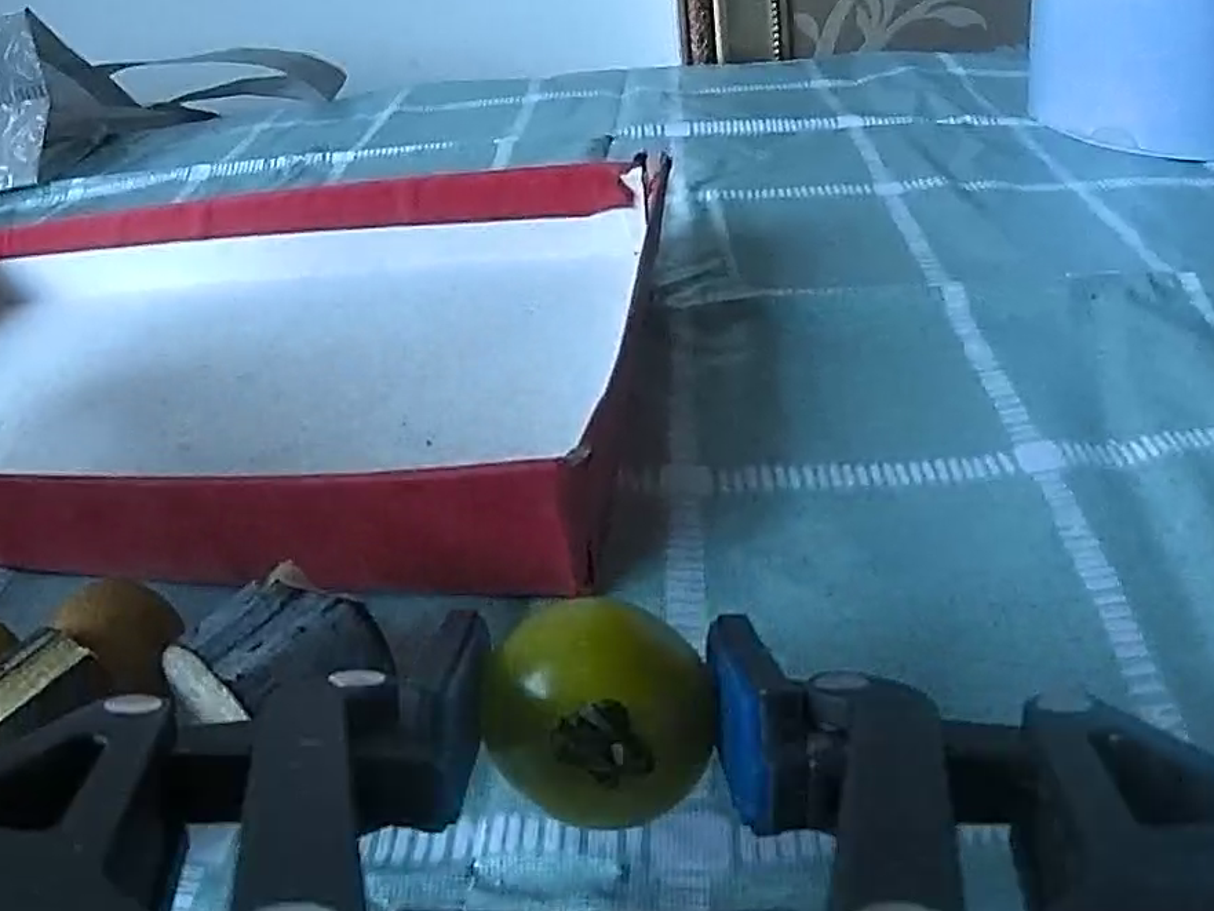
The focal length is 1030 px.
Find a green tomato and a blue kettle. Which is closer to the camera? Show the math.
Green tomato: at (598, 711), depth ≈ 11.8 cm
Blue kettle: at (1171, 26), depth ≈ 42.3 cm
Compare the depths: 11.8 < 42.3
Closer: green tomato
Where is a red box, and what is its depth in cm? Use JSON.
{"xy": [375, 382], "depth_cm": 30.6}
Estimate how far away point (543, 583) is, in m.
0.212
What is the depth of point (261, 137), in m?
0.619
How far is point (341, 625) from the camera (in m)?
0.174
